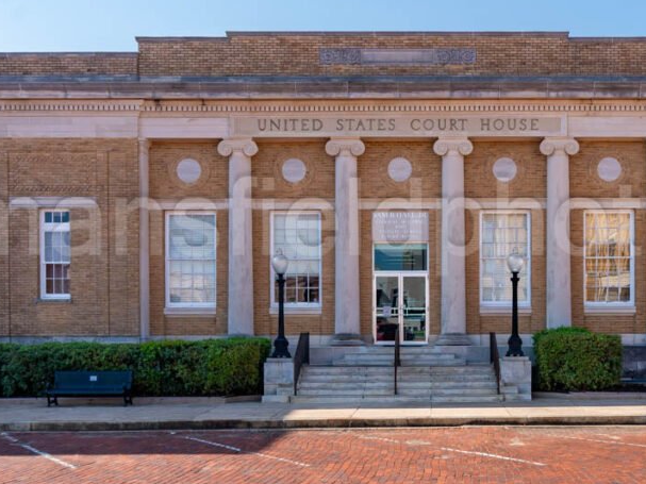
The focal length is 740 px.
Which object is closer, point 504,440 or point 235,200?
point 504,440

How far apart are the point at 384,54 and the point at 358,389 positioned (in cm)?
958

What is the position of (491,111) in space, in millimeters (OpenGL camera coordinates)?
(4774, 3720, -20683)

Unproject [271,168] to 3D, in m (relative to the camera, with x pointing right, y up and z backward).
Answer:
(-1.47, 2.15, -21.92)

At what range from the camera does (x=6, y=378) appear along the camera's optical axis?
1930 cm

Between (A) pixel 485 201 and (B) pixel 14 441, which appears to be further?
(A) pixel 485 201

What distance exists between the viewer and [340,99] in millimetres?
20950

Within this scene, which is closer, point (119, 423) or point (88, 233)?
point (119, 423)

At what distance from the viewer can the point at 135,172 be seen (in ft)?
71.4

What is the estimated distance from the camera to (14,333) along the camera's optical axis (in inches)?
869

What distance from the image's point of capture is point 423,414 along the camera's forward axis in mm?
15725

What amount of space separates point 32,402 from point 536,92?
15323 millimetres

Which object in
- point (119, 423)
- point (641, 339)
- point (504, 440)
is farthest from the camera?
point (641, 339)

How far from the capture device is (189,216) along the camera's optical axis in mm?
22264

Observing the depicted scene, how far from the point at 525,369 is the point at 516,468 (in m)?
7.12

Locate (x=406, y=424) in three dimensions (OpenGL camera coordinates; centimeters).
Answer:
(172, -375, -1529)

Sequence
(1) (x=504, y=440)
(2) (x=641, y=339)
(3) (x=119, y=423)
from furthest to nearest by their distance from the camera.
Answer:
(2) (x=641, y=339) > (3) (x=119, y=423) > (1) (x=504, y=440)

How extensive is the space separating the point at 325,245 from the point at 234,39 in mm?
6533

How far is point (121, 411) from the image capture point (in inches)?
689

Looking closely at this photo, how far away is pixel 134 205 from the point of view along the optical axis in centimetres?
2174

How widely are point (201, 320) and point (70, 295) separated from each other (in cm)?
372

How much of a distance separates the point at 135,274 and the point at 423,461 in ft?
40.1

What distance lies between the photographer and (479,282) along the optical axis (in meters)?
21.3
